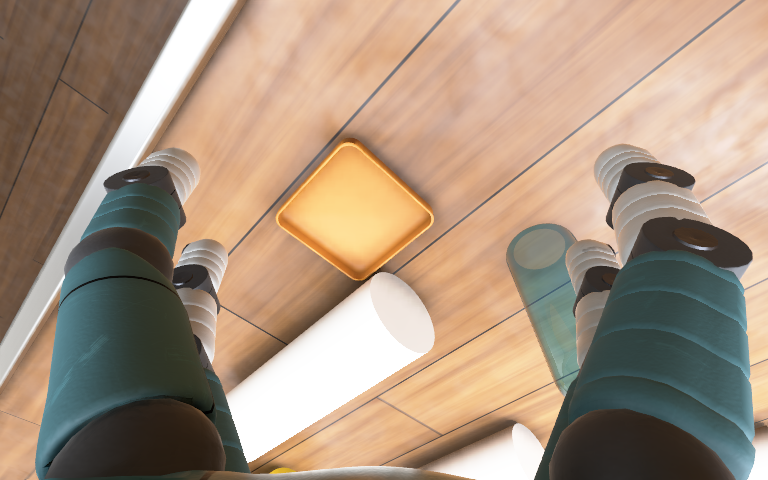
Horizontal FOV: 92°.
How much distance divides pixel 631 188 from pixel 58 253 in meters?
0.475

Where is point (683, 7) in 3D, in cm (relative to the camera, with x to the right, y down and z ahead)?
(20.8, -16.1, 25.8)

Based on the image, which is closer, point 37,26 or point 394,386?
point 394,386

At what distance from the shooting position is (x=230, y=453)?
0.079 meters

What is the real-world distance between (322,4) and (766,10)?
308mm

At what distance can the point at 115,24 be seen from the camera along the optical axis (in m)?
0.963

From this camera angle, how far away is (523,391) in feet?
1.667

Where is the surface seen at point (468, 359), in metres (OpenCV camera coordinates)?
(0.107, 0.152, 0.474)

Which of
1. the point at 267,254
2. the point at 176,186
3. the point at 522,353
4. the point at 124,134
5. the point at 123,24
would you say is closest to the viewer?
the point at 176,186

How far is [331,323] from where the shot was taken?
1.202 feet

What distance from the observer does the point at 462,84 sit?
0.952ft

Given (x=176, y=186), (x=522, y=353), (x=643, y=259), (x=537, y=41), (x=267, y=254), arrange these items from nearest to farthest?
(x=643, y=259) < (x=176, y=186) < (x=537, y=41) < (x=267, y=254) < (x=522, y=353)

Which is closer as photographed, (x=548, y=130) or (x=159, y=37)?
(x=548, y=130)

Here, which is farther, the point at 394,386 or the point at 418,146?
the point at 394,386

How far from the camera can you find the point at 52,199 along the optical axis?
1.261 meters

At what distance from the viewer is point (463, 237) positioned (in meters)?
0.370

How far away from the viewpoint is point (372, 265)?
1.256 feet

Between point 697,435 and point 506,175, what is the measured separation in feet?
1.017

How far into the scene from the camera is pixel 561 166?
32.6cm

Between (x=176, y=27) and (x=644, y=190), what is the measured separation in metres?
0.297

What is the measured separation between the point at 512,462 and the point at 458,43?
501 mm

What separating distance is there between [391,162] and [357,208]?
0.055 metres

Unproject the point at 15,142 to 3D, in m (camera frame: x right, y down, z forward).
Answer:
(-1.138, -0.301, 1.151)
